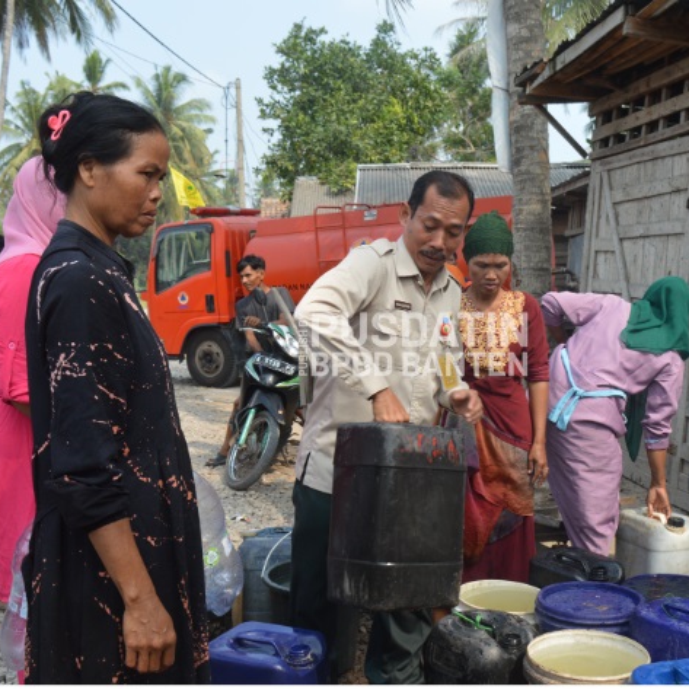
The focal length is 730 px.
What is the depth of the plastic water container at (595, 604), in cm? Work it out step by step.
Edge pixels: (535, 603), (639, 606)
Real size ≈ 37.4 cm
Apparent size = √((639 - 535)² + (606 - 603)²) = 104 px
Distance = focal length · real size / apparent size = 730 · 37.4 / 104 = 262.5 cm
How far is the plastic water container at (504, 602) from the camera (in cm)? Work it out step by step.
Edge pixels: (460, 589), (535, 604)
Real size ≈ 31.2 cm
Apparent size = √((535 - 460)² + (604 - 589)²) = 76 px
Distance = focal length · real size / apparent size = 730 · 31.2 / 76 = 299.7 cm
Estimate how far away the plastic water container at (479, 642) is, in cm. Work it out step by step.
Edge pixels: (424, 646), (527, 646)
Real size ≈ 34.4 cm
Apparent size = 527 - 424 = 103 px
Distance = focal length · real size / apparent size = 730 · 34.4 / 103 = 243.8 cm
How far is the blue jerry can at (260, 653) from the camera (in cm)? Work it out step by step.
Edge pixels: (208, 655), (326, 655)
Real size ≈ 38.3 cm
Apparent size = 326 - 208 = 118 px
Distance = focal length · real size / apparent size = 730 · 38.3 / 118 = 236.9 cm
